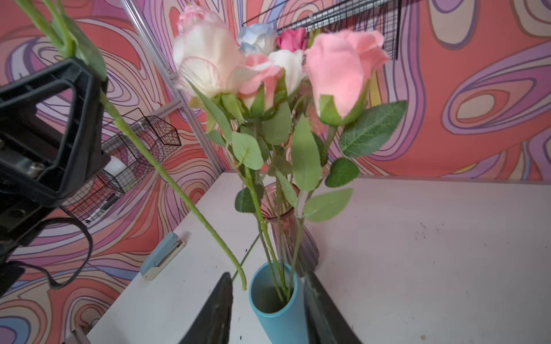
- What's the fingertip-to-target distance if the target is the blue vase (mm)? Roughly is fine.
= 193
